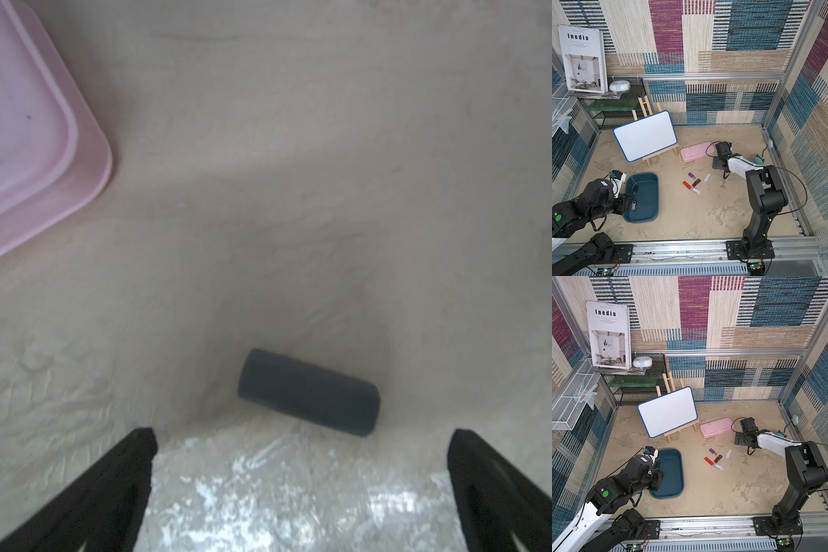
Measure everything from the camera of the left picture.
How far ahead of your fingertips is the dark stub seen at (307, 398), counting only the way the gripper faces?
24 millimeters
